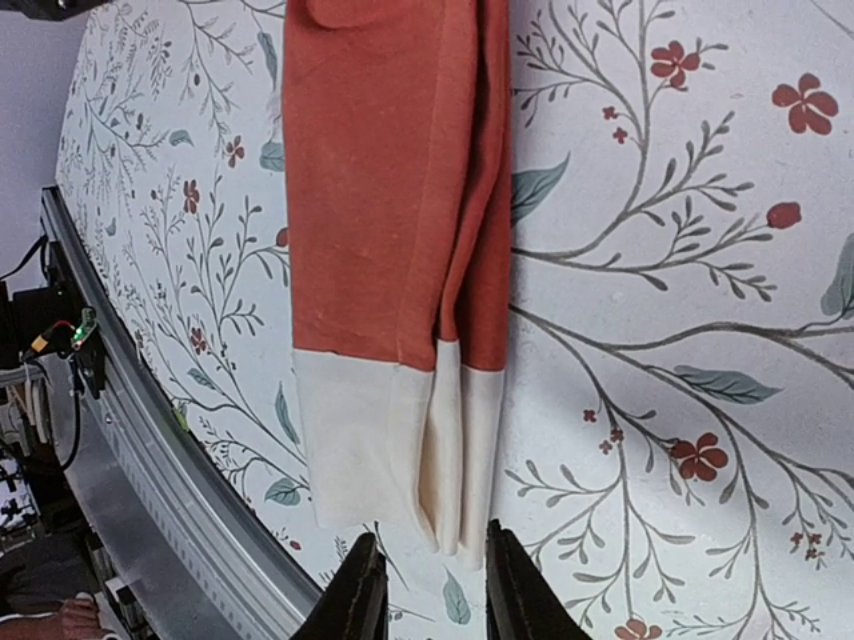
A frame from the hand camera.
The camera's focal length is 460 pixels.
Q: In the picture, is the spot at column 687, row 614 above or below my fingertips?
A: below
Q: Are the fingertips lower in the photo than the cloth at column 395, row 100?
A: yes
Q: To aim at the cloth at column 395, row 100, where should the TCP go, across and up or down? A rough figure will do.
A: 0in to the left, 4in up
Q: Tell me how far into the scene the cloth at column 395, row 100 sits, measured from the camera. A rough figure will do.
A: 5in
